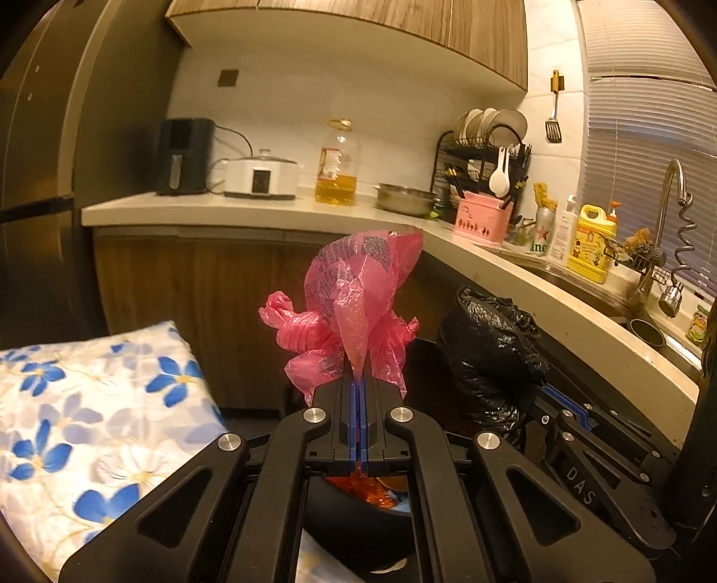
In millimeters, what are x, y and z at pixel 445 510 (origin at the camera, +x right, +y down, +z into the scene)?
(19, 47, 44)

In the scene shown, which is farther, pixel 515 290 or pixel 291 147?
pixel 291 147

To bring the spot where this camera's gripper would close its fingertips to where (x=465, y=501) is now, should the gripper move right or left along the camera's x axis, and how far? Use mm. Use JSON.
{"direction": "right", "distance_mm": 25}

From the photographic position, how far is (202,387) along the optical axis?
29.6 cm

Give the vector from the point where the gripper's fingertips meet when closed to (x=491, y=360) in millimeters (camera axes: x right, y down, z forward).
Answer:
(81, 5, 18)

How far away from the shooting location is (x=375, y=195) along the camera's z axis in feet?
4.060

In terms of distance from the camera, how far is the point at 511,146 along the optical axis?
0.867m

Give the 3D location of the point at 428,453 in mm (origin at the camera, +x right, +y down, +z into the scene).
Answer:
(19, 42, 62)

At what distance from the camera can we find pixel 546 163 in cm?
81.8

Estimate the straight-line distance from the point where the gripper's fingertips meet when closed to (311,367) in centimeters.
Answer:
2.5

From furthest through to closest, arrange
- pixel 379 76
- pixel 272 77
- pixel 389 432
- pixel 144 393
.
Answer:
pixel 379 76
pixel 272 77
pixel 144 393
pixel 389 432

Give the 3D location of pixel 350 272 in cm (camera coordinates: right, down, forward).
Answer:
(-0.3, -0.9, 12.2)

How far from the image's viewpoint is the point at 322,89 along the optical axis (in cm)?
99.0

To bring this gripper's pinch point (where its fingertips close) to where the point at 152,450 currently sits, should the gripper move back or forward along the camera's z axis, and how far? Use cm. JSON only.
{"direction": "forward", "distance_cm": 5.0}

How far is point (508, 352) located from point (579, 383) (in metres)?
0.254

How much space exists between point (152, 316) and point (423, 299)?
31.12 inches

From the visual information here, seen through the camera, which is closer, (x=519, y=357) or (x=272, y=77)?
(x=519, y=357)

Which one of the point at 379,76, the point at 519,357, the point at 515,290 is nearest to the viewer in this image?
the point at 519,357

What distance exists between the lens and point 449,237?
2.106ft

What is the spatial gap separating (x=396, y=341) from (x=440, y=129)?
1.394 metres

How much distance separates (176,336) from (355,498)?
388 mm

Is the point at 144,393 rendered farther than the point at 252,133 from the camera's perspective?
No

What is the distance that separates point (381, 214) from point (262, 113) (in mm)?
716

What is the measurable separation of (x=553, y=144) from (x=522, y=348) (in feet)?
3.624

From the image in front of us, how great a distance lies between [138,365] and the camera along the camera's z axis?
286mm

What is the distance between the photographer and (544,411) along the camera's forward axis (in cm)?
11.7

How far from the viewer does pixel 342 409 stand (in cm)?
8.6
